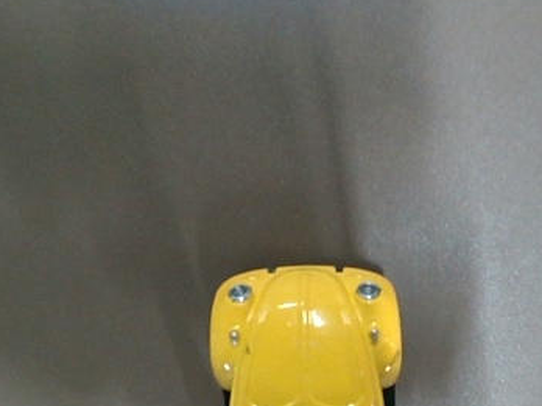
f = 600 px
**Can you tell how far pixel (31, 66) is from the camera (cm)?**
The depth at pixel (31, 66) is 16.2 cm.

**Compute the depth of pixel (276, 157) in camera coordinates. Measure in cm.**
In this image, the depth of pixel (276, 157) is roughly 15.7 cm.

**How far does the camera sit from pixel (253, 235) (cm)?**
In camera coordinates, pixel (253, 235) has a depth of 15.9 cm.

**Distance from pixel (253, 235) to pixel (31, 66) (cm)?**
From pixel (31, 66) to pixel (253, 235) it is 6.9 cm.

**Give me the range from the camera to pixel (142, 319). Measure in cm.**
Pixel (142, 319) appears at a camera distance of 16.5 cm.

